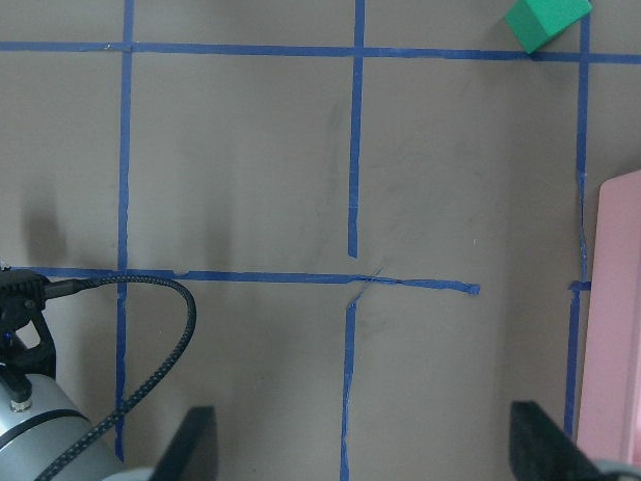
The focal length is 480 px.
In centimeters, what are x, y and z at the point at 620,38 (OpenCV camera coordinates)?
(31.1, -20.9, 49.5)

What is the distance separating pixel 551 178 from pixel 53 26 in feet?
1.78

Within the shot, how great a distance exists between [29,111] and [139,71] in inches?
4.89

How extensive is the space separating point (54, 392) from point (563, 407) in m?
0.48

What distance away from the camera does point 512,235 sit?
504 millimetres

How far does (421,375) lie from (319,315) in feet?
0.41

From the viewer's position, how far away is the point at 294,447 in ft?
1.69

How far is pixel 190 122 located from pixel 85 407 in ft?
1.06

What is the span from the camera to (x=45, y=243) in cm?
51.1

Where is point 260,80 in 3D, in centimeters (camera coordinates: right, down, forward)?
(-6.3, -16.7, 50.2)

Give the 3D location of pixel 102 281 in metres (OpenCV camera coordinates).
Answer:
(-0.223, 0.041, 0.494)

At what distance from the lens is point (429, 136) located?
502 millimetres

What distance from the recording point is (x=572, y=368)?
50.7cm

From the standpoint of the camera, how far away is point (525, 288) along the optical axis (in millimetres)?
506

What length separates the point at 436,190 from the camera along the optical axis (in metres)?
0.50

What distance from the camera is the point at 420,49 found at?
19.64 inches

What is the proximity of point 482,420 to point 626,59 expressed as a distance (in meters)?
0.41

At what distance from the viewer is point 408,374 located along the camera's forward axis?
51.0 cm
